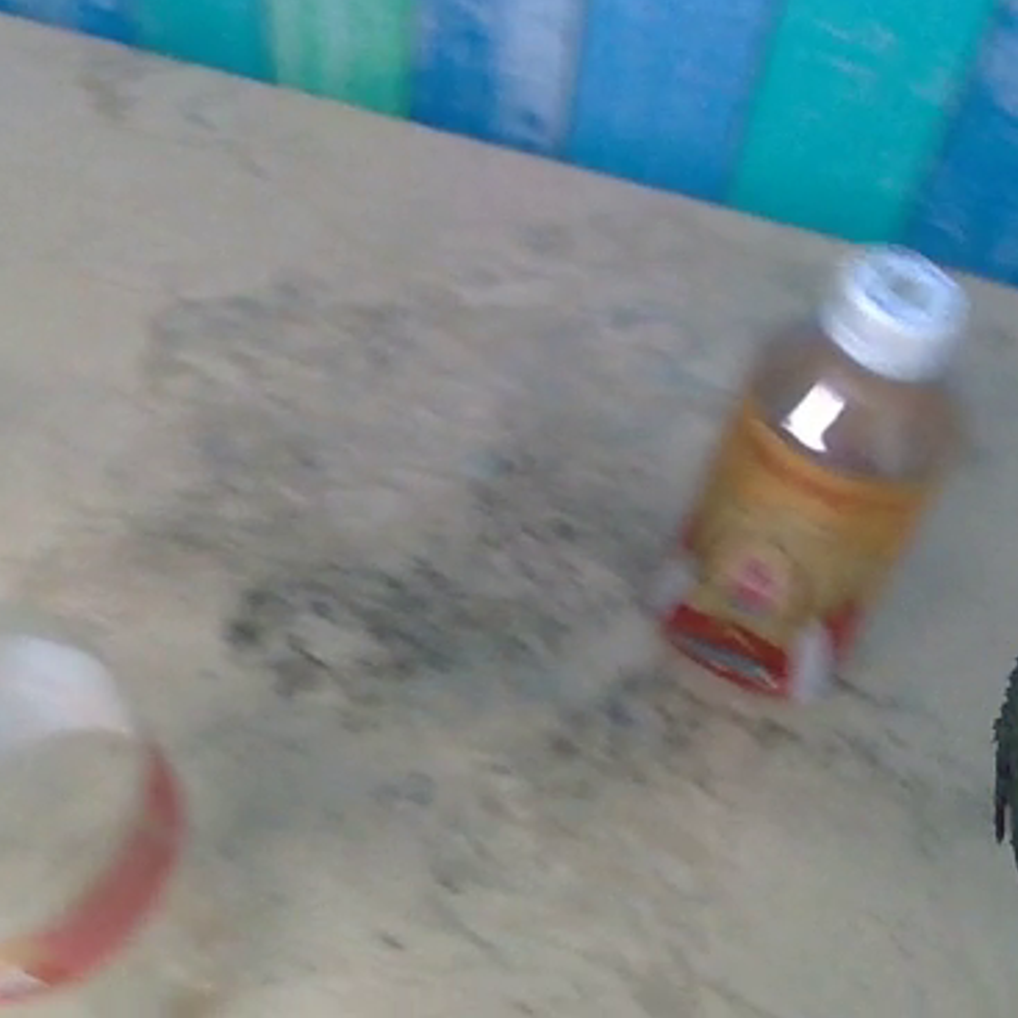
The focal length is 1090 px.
### Is the small bottle located at <833, 453> narrow enough to fit between fingers that open to 0.03 m?
No

### Right or left? Which way must the small bottle located at <833, 453> be moved for it to appear horizontally centred in the photo?
Left

